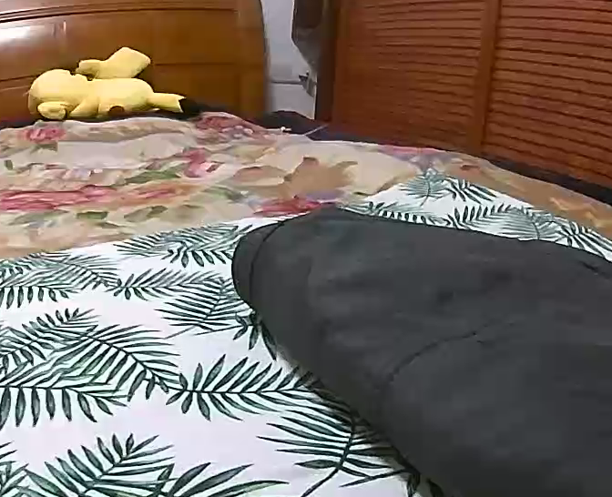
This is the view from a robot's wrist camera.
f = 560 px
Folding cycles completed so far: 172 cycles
(1) Tell me the distance between the camera and the leaf-print cover located at 2,414.
Solution: Approximately 30.0 cm.
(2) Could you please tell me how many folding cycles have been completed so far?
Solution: So far, 172 folding cycles have been completed.
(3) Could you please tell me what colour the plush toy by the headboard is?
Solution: Mostly yellow
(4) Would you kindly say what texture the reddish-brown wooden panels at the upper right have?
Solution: Horizontal slats, like louvres
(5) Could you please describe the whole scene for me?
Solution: The photo shows a bed with a leaf-print cover in the foreground and a floral-patterned cover behind it. A dark grey piece of fabric lies on the right, and a yellow plush toy rests near the wooden headboard. Reddish-brown slatted panels stand in the background on the right.
